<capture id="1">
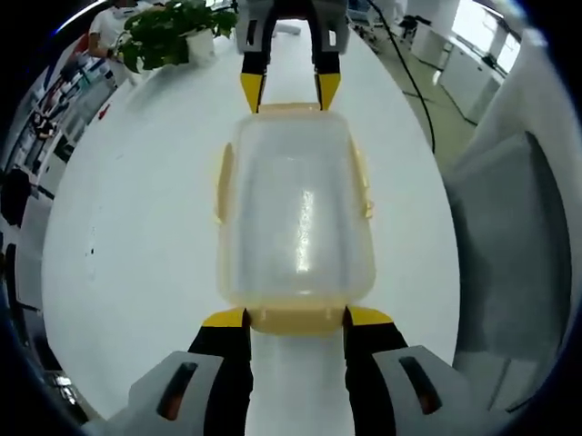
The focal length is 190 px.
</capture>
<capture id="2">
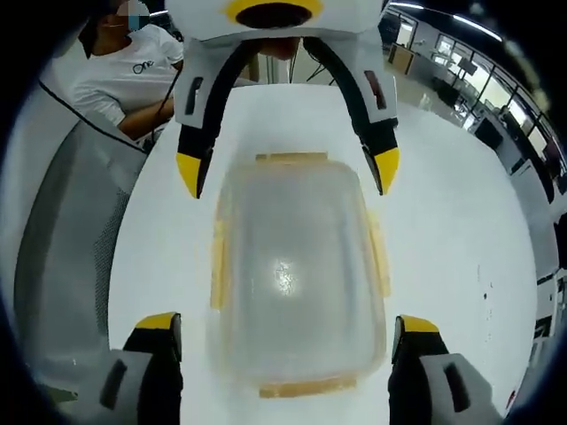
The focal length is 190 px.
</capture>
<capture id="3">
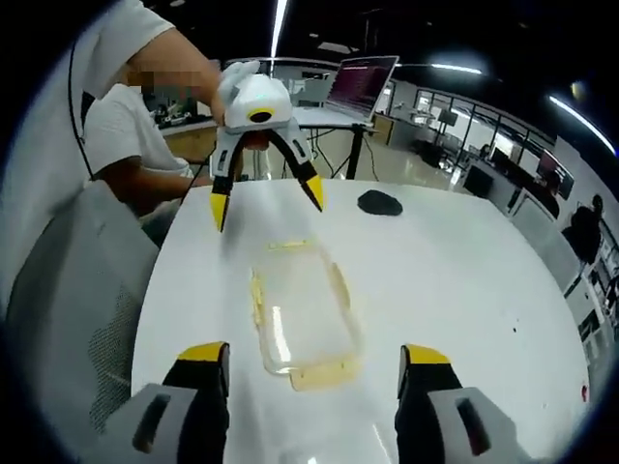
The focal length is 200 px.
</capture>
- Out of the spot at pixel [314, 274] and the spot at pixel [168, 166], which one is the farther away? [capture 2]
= spot at pixel [168, 166]
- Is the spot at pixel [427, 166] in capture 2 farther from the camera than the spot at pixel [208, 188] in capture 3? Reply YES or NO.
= NO.
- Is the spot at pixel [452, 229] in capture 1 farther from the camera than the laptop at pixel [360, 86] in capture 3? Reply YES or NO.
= NO.
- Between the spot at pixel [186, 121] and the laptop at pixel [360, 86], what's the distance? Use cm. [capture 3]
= 155.7
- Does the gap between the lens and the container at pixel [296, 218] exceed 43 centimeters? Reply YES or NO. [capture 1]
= NO.
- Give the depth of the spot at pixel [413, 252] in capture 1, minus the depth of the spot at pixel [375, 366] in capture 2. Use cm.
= 5.5
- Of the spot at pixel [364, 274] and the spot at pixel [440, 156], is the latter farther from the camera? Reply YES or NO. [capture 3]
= YES.
